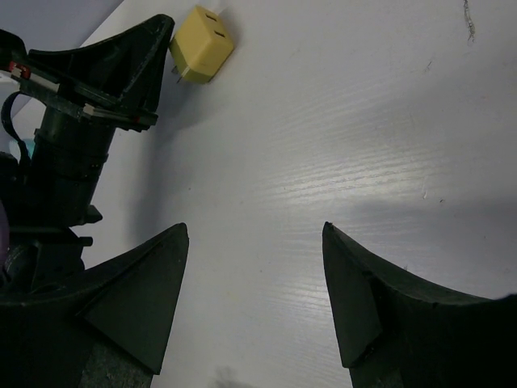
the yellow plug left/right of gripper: left
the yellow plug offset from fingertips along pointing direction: 16.2cm
